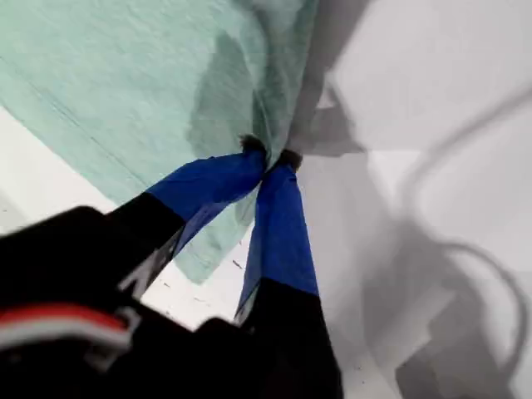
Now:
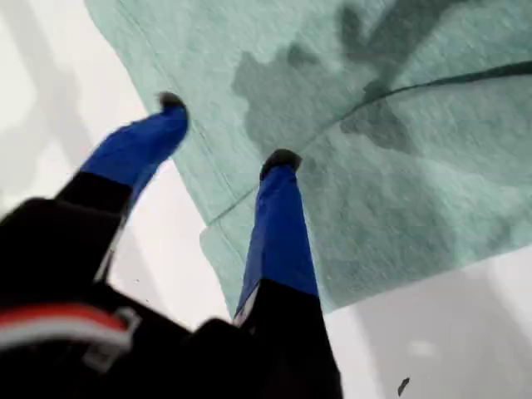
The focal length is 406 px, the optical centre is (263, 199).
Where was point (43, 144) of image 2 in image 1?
out of view
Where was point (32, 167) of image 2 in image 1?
out of view
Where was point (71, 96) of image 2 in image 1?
out of view
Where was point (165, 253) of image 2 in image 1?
[27, 182]
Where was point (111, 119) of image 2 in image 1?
out of view
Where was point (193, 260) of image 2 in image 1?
[47, 176]
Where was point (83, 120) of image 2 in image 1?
out of view
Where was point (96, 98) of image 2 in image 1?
out of view
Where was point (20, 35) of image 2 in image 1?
out of view
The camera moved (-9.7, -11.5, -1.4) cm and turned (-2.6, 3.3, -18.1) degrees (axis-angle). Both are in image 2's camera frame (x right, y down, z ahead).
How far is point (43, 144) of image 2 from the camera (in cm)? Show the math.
Match in image 1: out of view, so can't triangulate
Depth ≈ 31.9 cm
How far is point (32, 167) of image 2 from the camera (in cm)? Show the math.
Match in image 1: out of view, so can't triangulate
Depth ≈ 33.8 cm
